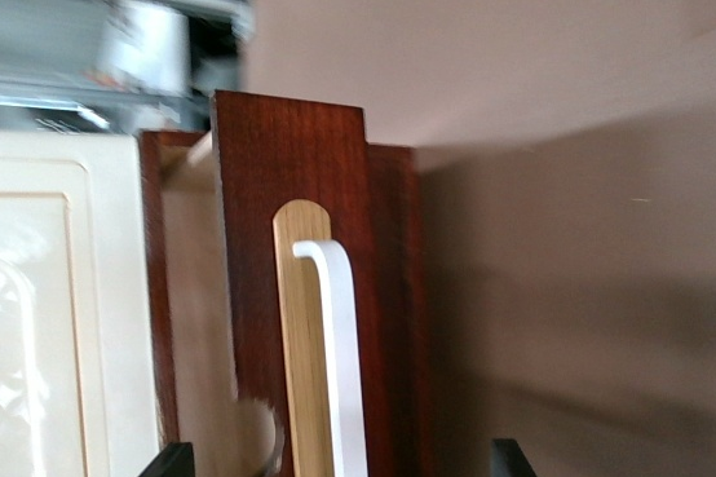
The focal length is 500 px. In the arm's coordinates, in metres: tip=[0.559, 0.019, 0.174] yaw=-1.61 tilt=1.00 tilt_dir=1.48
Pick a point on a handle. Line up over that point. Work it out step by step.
Handle: at (340, 398)
Spot straight below the gripper: (635, 339)
Gap right in the picture ≈ -0.046 m
Gap up in the picture ≈ -0.013 m
Picture right, in the arm's axes = (cos(yaw), sin(yaw)) = (cos(-1.61), sin(-1.61)) = (-0.039, -0.999)
Picture up, in the arm's axes = (-sin(yaw), cos(yaw)) = (0.999, -0.039)
Move = gap right × picture right + gap up × picture up = -0.046 × (-0.039, -0.999) + (-0.013) × (0.999, -0.039) = (-0.011, 0.046) m
Goal = tip + move = (0.559, 0.019) + (-0.011, 0.046) = (0.548, 0.065) m
Distance to move = √((-0.011)² + 0.046²) = 0.047 m
Lined up to begin with (within 0.02 m)? 0.047 ≥ 0.02, so no
